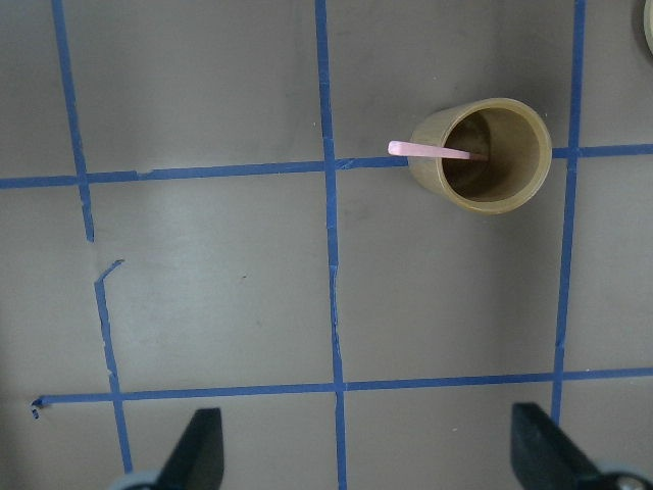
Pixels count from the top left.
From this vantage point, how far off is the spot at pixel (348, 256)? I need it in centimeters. 48.7 cm
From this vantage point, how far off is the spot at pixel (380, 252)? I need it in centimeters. 48.6 cm
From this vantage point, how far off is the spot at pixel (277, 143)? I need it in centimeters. 46.2 cm
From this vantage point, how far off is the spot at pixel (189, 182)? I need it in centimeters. 47.0 cm
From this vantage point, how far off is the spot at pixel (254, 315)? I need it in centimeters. 50.1 cm
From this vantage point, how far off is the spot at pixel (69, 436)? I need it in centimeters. 53.3 cm
